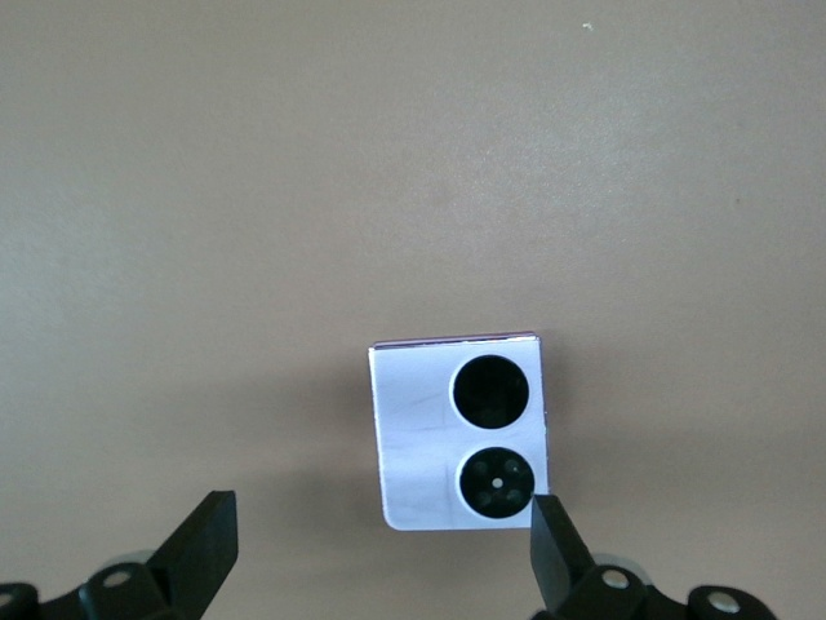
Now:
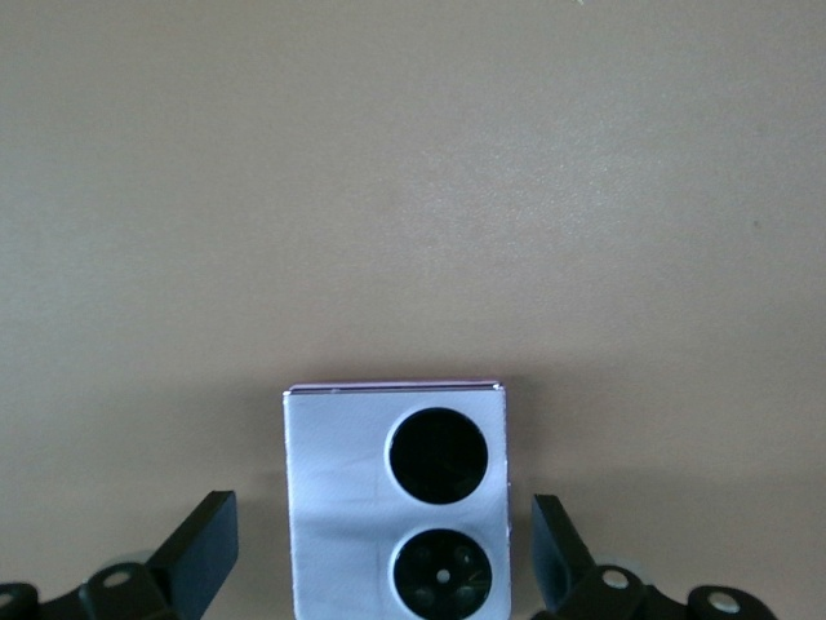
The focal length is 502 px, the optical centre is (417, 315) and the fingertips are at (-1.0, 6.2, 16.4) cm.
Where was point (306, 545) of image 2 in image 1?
[391, 464]
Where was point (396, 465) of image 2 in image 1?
[458, 401]
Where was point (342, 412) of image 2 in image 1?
[415, 362]
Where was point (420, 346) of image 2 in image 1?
[471, 310]
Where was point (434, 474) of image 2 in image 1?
[487, 406]
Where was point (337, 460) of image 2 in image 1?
[412, 399]
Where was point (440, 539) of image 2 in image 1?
[494, 455]
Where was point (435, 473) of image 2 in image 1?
[488, 405]
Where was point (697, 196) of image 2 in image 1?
[689, 181]
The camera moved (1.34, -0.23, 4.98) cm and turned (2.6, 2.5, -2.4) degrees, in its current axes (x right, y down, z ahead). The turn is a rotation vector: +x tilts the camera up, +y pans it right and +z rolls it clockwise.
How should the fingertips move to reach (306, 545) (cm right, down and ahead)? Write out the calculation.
In image 1: (391, 464)
Lens distortion: small
Corrected for the turn = (391, 464) rotated by (-2.6, -2.5, 2.4) degrees = (362, 488)
Disparity in y = 488 - 545 = -57 px
Pixels from centre = 488 - 315 = 173 px
Depth = (focal length × move down - pixels from centre × move ahead) / disparity = (502 × (-0.23) - 173 × 4.98) / (-57) = (-115.46 - 861.54) / (-57) = -977 / (-57) = 17.1 cm
Right of the camera = (x - centre x) × depth / focal length = (306 - 417) × 17.1 / 502 = -3.8 cm
Down from the camera = (y - centre y) × depth / focal length = (545 - 315) × 17.1 / 502 = 7.8 cm
Offset = (right, down, depth) - fingertips = (-3.8, 7.8, 17.1) - (-1.0, 6.2, 16.4) = (-2.8, 1.6, 0.7) cm
Between the fingers? maybe
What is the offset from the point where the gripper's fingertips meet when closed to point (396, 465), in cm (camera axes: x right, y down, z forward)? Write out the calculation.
In image 1: (458, 401)
Lens distortion: small
Corrected for the turn = (458, 401) rotated by (-2.6, -2.5, 2.4) degrees = (432, 426)
Disparity in y = 426 - 465 = -39 px
Pixels from centre = 426 - 315 = 111 px
Depth = (focal length × move down - pixels from centre × move ahead) / disparity = (502 × (-0.23) - 111 × 4.98) / (-39) = (-115.46 - 552.78) / (-39) = -668.24 / (-39) = 17.1 cm
Right of the camera = (x - centre x) × depth / focal length = (396 - 417) × 17.1 / 502 = -0.7 cm
Down from the camera = (y - centre y) × depth / focal length = (465 - 315) × 17.1 / 502 = 5.1 cm
Offset = (right, down, depth) - fingertips = (-0.7, 5.1, 17.1) - (-1.0, 6.2, 16.4) = (0.3, -1.1, 0.7) cm
Between the fingers? maybe
